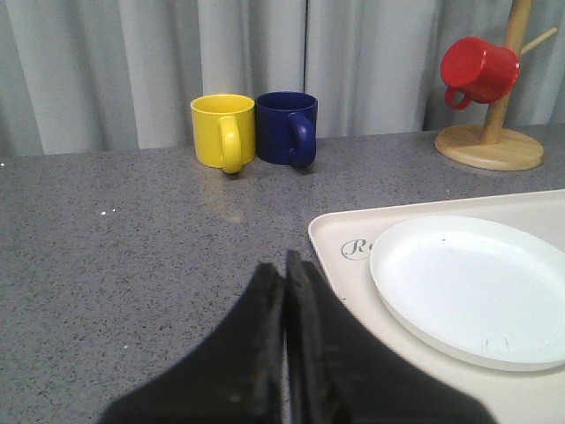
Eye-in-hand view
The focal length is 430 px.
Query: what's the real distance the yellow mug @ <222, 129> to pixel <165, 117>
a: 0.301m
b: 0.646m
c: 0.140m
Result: c
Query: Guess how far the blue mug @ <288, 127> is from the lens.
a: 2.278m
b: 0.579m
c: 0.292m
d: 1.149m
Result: b
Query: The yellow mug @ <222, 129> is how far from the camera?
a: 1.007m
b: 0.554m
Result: b
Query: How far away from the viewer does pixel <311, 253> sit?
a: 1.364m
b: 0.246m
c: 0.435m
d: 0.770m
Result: c
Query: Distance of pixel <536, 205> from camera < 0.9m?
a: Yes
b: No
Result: a
